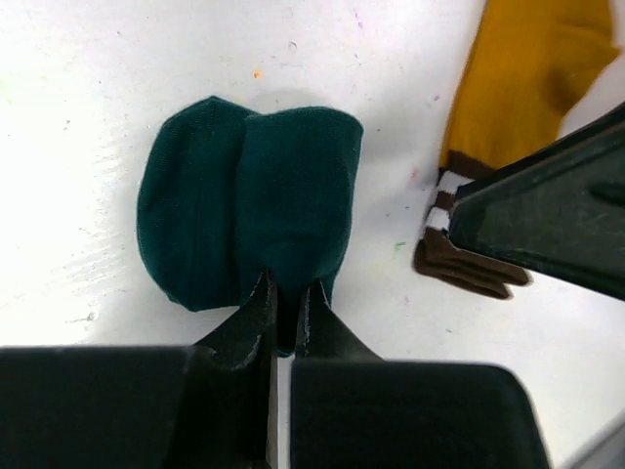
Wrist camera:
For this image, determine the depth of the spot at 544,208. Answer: 9.7 cm
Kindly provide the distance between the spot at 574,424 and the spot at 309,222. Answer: 29.0 cm
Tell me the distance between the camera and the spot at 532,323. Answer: 25.2 cm
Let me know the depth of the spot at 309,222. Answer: 13.3 cm
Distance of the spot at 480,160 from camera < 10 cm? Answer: no
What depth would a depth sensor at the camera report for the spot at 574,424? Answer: 28.5 cm
